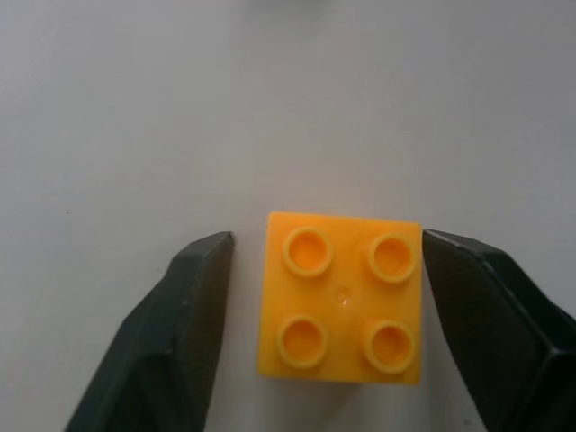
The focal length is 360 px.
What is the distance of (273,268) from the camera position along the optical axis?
82 millimetres

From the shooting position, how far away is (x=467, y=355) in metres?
0.075

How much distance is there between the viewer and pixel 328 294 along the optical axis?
0.080 metres

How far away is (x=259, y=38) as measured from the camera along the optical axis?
0.377 feet

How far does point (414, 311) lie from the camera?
0.260ft

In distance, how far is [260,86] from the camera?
0.113 meters

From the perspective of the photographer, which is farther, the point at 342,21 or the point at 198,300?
the point at 342,21

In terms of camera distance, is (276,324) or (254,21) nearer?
(276,324)

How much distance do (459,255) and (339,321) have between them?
3.0 cm

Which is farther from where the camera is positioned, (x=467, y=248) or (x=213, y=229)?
(x=213, y=229)

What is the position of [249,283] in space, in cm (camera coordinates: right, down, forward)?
(-1.1, 1.8, 10.0)

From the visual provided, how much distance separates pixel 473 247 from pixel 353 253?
2.6cm

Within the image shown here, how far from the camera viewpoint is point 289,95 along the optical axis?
0.112 m

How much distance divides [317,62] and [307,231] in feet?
0.205

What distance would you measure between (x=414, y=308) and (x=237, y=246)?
5.0 cm

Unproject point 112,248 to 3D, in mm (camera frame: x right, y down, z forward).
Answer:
(-53, 9, 106)

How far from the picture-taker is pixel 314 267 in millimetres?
80

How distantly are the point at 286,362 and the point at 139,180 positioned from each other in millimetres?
70

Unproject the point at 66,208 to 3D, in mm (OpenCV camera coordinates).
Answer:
(-68, -3, 108)

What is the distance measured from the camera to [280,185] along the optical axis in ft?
0.348
